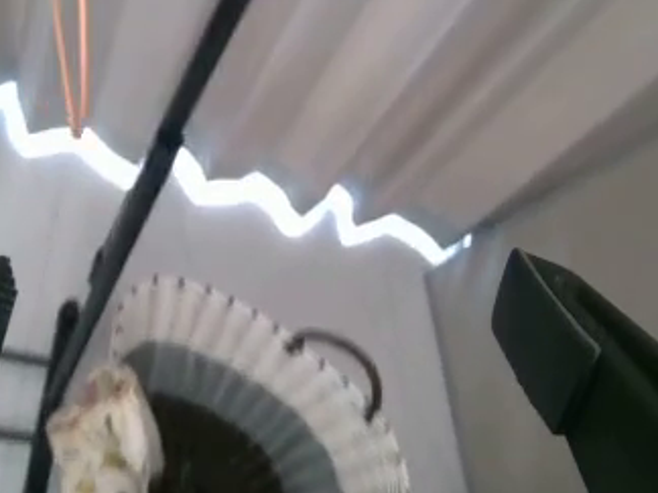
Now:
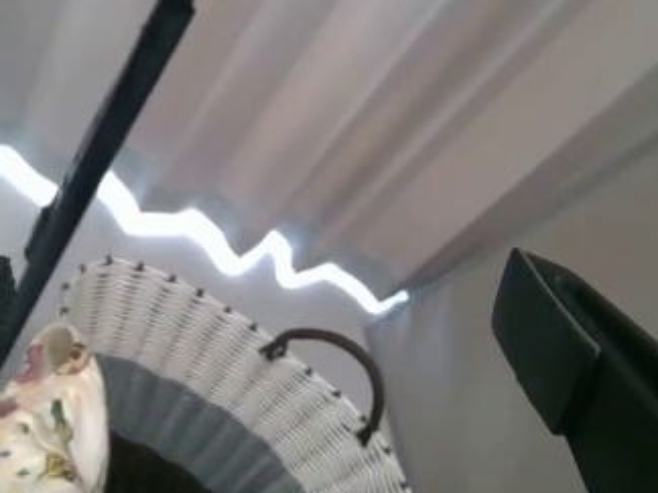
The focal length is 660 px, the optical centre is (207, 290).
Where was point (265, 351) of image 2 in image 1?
[286, 348]
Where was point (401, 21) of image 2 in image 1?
[433, 9]
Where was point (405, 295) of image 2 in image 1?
[469, 239]
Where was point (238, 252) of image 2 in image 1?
[301, 212]
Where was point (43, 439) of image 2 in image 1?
[100, 442]
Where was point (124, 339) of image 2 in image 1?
[176, 333]
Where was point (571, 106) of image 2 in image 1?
[618, 72]
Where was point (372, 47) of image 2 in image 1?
[408, 34]
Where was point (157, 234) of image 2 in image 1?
[222, 203]
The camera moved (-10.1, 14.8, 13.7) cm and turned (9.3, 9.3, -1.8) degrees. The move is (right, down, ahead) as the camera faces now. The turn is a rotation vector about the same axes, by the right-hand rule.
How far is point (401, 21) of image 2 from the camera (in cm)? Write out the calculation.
Same point in image 1: (433, 9)
Lens distortion: small
Without the rotation = (433, 9) rotated by (-9.3, -9.3, 1.8) degrees = (316, 142)
Disparity in y = 142 - 21 = 121 px
Pixels from centre = 142 - 290 = -148 px
Depth = (focal length * move down - pixels from centre * move ahead) / disparity = (660 * 14.8 - (-148) * 13.7) / 121 = (9768 - (-2027.6)) / 121 = 11795.6 / 121 = 97.5 cm
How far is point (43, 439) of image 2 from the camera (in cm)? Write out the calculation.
Same point in image 1: (100, 442)
Lens distortion: small
Without the rotation = (100, 442) rotated by (-9.3, -9.3, 1.8) degrees = (-30, 564)
Disparity in y = 564 - 439 = 125 px
Pixels from centre = 564 - 290 = 274 px
Depth = (focal length * move down - pixels from centre * move ahead) / disparity = (660 * 14.8 - 274 * 13.7) / 125 = (9768 - 3753.8) / 125 = 6014.2 / 125 = 48.1 cm
